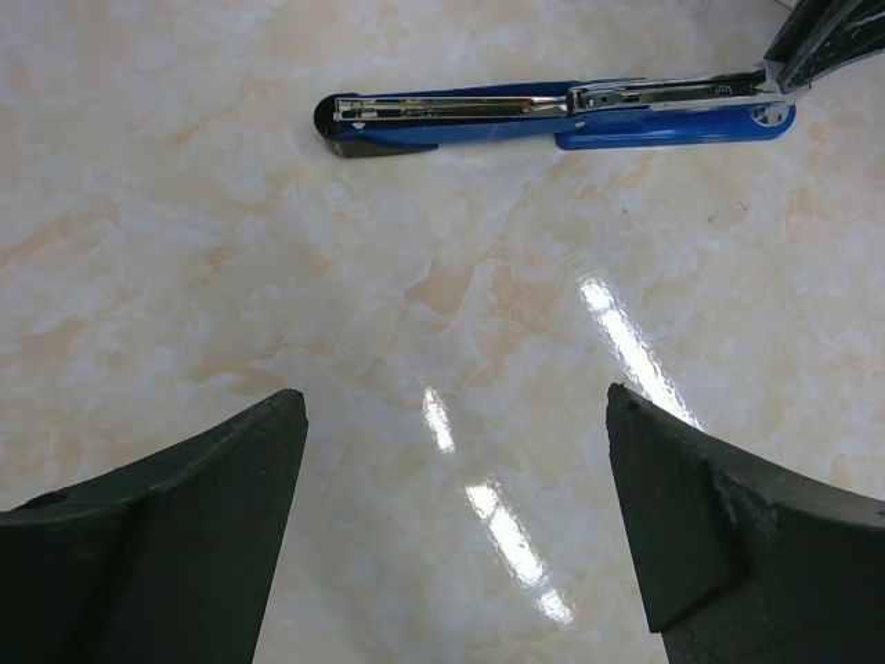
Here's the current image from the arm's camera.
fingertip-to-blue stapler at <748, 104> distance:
11 inches.
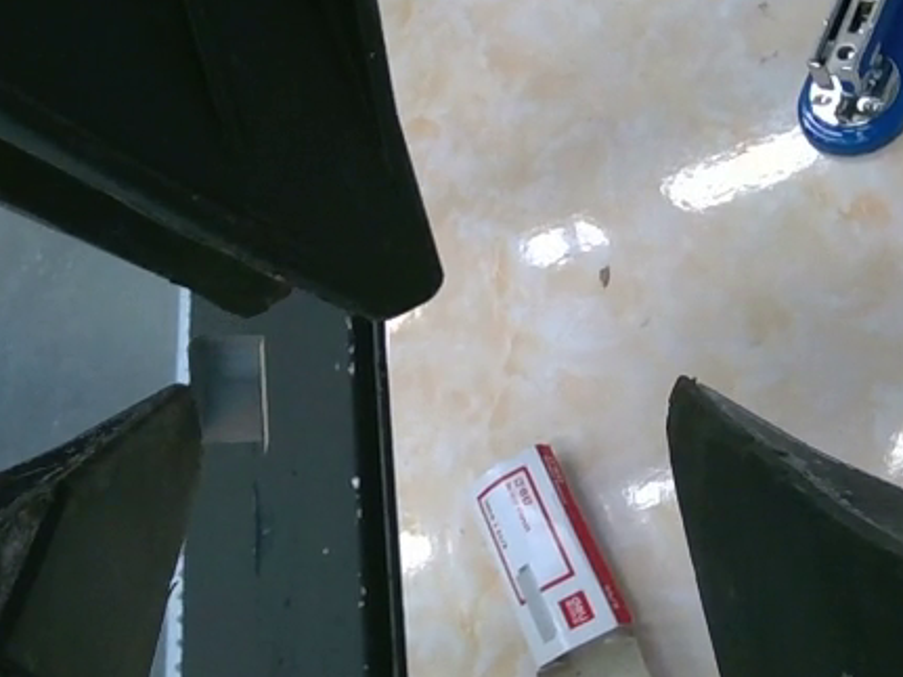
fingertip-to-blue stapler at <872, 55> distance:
8 inches.
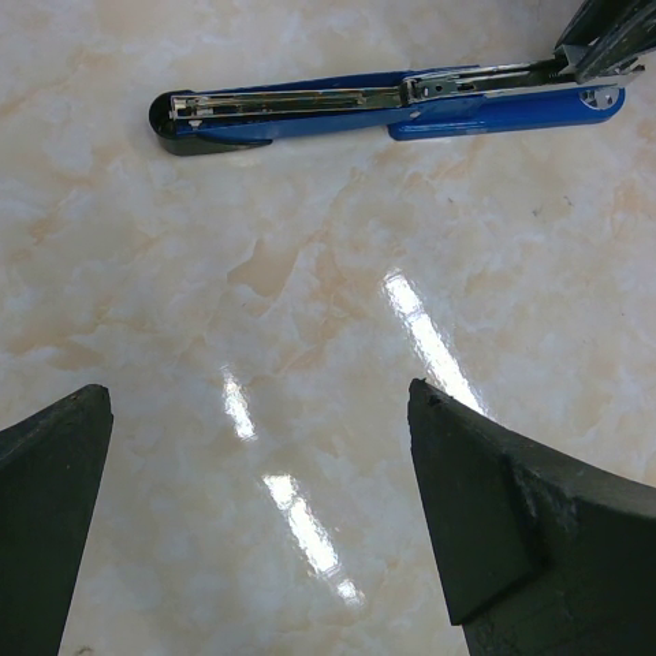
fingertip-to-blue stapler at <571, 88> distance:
12 inches.
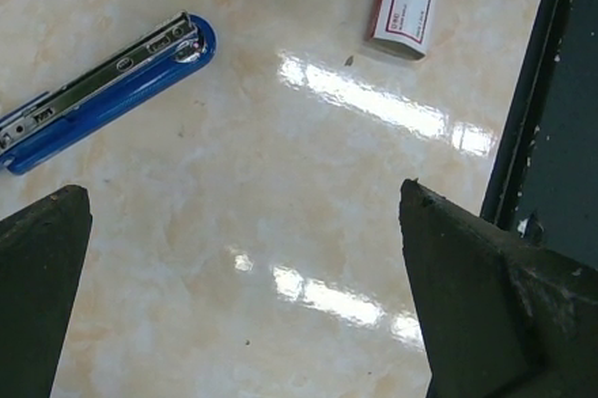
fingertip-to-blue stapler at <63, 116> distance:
8 inches.
